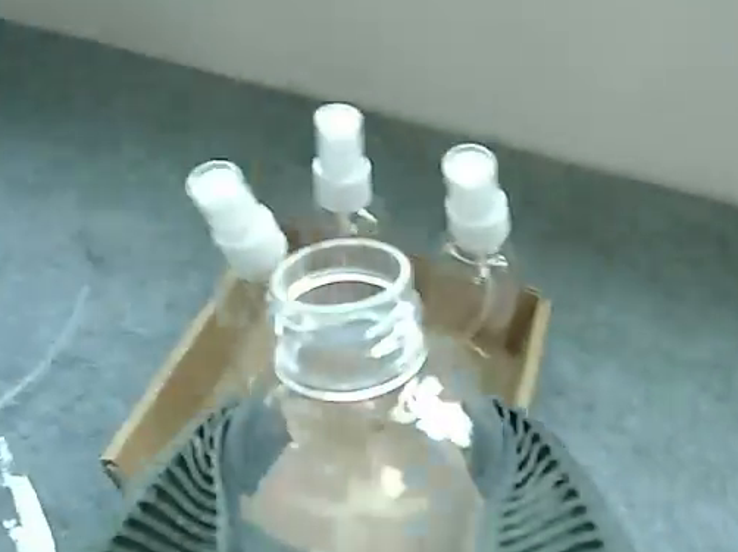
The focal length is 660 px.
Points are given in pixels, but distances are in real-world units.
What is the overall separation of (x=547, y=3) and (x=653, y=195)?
0.143 meters

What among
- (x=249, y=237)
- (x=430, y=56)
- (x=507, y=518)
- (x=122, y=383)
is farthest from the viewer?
(x=430, y=56)

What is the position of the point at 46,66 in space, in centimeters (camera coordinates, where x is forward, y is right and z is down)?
(52.1, -24.6, -16.0)

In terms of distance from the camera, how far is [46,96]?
496 millimetres

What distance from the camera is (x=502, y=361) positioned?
1.124ft

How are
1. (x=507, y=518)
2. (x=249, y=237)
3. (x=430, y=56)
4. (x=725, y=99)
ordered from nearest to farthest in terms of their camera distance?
(x=507, y=518), (x=249, y=237), (x=725, y=99), (x=430, y=56)

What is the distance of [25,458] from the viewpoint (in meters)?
0.311

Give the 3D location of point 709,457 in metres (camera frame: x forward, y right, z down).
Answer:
(0.310, 0.162, 0.087)

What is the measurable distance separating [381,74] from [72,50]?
0.253 metres

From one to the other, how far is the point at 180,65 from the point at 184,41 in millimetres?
18

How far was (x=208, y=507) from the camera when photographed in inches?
3.68

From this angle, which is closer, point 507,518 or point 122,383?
point 507,518

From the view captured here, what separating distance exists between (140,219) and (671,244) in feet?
1.073

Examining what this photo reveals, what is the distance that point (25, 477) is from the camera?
1.000 ft

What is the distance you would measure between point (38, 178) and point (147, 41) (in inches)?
6.23

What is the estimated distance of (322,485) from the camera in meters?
0.096

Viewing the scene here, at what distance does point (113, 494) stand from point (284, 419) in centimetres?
23.4

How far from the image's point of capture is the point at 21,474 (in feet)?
1.001

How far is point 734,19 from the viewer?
356 millimetres

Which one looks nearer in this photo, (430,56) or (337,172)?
(337,172)

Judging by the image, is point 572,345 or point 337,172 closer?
point 337,172

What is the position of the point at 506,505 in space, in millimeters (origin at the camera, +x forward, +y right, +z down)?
(92, 19, 32)

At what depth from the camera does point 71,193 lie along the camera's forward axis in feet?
1.410
